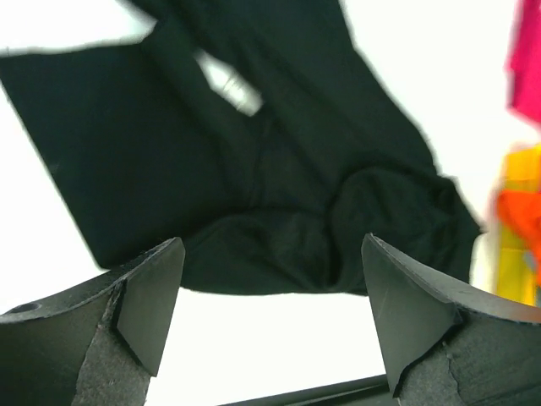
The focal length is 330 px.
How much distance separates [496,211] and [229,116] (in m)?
0.527

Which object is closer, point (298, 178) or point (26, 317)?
point (26, 317)

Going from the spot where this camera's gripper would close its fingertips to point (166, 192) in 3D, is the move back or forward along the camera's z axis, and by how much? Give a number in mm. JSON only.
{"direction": "forward", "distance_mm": 139}

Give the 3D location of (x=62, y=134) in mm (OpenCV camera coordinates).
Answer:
(-160, -52, 247)

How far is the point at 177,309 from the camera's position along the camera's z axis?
0.300 metres

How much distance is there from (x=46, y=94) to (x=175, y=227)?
138mm

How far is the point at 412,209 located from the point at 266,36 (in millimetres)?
280

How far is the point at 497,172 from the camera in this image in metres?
0.584

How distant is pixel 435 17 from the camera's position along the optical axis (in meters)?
0.476

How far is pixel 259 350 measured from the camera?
1.138 feet

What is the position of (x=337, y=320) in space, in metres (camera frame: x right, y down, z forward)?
(0.076, 0.140, 0.402)

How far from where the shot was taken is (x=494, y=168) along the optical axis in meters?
0.577

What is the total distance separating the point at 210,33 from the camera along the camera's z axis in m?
0.289

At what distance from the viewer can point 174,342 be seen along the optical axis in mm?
300

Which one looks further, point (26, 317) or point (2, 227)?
point (2, 227)

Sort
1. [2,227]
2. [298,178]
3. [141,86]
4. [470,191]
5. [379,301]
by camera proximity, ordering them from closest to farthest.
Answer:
[379,301] < [2,227] < [141,86] < [298,178] < [470,191]

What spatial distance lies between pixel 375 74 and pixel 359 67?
0.029m

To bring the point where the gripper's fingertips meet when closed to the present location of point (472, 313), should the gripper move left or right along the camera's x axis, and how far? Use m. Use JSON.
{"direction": "right", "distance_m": 0.042}

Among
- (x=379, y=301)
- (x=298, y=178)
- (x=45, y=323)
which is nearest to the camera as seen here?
(x=45, y=323)

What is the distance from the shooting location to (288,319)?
0.364 metres

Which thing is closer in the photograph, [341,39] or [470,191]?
[341,39]

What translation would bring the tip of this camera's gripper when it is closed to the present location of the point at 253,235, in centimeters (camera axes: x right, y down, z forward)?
(-2.0, 1.2, 17.4)

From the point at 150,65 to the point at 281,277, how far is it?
229mm

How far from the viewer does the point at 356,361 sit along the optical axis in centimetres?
42.2

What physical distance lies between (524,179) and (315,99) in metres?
0.438

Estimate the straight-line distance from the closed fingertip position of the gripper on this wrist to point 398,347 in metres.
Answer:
0.066

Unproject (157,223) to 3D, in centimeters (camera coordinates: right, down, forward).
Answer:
(-10.2, 1.7, 28.6)
